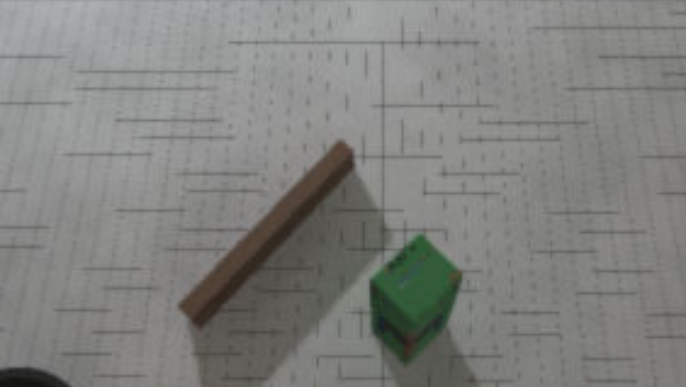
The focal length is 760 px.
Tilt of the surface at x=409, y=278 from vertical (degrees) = 90°
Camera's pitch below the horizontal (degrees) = 67°
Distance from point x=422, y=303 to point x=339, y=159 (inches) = 5.0 inches
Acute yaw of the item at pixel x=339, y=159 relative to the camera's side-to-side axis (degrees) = 49°
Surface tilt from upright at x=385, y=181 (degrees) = 90°
